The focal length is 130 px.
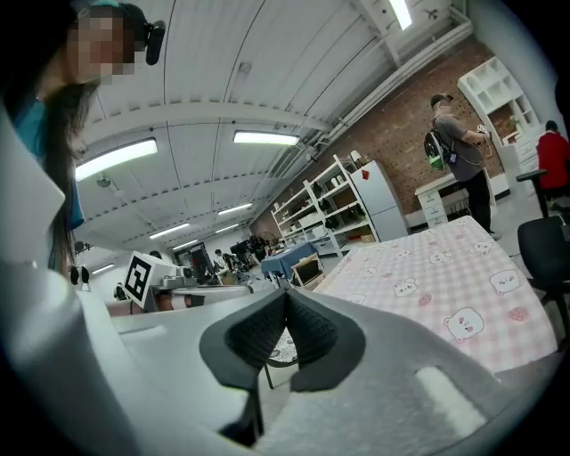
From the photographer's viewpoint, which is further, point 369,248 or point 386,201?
point 386,201

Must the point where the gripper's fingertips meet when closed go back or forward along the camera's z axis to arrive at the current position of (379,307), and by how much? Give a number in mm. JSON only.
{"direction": "forward", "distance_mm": 203}

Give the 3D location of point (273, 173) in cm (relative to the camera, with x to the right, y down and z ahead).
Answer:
(-32.4, -139.9, 360.9)

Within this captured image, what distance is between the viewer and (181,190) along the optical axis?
7.324ft

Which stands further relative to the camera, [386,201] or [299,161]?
[299,161]

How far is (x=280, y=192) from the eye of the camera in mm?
4269

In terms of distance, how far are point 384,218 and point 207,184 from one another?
3577 mm

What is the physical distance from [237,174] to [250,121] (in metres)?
1.468

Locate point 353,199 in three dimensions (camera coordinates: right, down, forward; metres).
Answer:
(1.429, -0.496, 2.649)

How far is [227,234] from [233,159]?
9.186ft

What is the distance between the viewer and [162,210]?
226.6cm

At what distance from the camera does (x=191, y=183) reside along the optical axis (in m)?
2.345

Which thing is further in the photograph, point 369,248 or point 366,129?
point 366,129

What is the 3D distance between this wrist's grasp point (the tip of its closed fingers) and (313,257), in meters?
1.585

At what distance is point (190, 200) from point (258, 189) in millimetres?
2075

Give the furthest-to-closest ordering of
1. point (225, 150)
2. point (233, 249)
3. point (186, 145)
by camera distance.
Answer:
point (233, 249) > point (225, 150) > point (186, 145)

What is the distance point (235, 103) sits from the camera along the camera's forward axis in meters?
1.315

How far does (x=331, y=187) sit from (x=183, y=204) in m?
3.472

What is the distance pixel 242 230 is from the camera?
4.652 m

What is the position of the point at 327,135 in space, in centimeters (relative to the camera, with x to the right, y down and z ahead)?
(86.9, -182.4, 244.8)

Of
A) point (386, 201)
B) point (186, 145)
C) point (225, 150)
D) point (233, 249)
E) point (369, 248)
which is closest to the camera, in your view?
point (369, 248)

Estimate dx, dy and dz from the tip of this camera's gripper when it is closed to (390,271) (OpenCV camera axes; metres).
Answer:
(0.427, 0.139, 0.335)

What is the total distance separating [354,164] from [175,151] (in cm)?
313.6

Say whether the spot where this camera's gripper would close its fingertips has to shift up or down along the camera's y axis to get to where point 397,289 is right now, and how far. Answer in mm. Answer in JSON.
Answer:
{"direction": "down", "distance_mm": 160}

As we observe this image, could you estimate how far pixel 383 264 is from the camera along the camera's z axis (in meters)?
0.512

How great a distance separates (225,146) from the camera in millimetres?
2089

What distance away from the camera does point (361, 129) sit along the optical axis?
2152 millimetres
